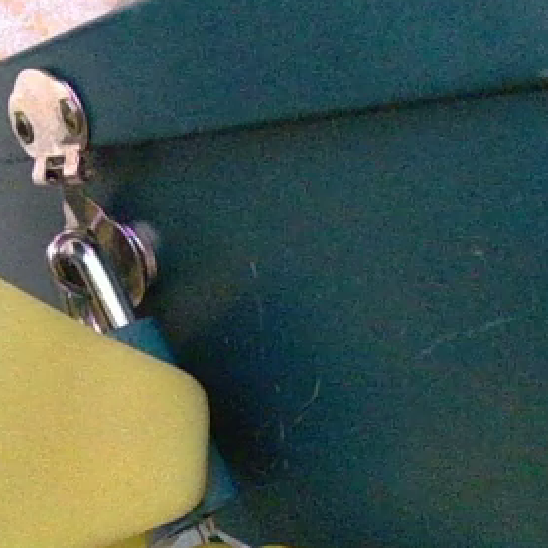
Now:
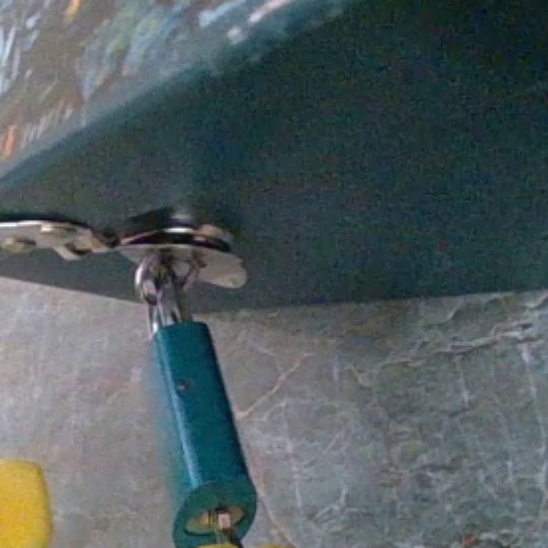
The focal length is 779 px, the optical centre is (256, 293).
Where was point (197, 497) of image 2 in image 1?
moved
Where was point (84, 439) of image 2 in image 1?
hidden
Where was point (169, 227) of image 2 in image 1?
moved
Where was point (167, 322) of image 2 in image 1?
moved
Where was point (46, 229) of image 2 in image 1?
moved
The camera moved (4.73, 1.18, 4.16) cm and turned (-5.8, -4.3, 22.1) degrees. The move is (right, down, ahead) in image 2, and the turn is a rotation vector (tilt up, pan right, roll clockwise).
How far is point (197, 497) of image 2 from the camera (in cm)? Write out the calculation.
In image 1: it moved, so can't triangulate
Depth by eye ≈ 9.4 cm
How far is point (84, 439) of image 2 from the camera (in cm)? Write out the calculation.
In image 1: hidden, so can't triangulate
Depth by eye ≈ 23.9 cm
